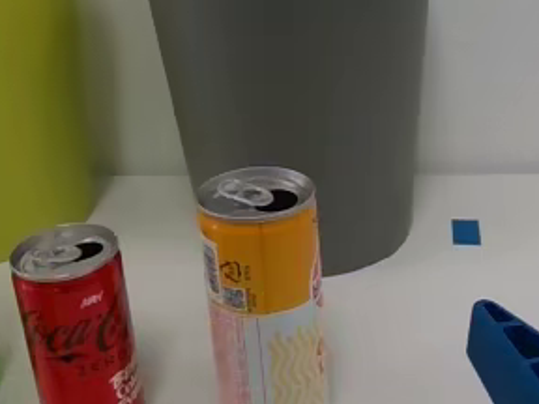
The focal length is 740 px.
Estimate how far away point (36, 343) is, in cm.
33.7
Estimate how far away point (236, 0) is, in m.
0.42
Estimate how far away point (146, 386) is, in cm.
40.9
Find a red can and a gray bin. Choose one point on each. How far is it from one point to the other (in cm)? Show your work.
Red can: pixel (72, 296), depth ≈ 32.6 cm
Gray bin: pixel (317, 43), depth ≈ 43.2 cm
Gap in the image plane ≈ 17.6 cm
Depth gap = 43.2 - 32.6 = 10.6 cm
Total distance = √(gap in the image plane² + depth gap²) = √(17.6² + 10.6²) = 20.5 cm
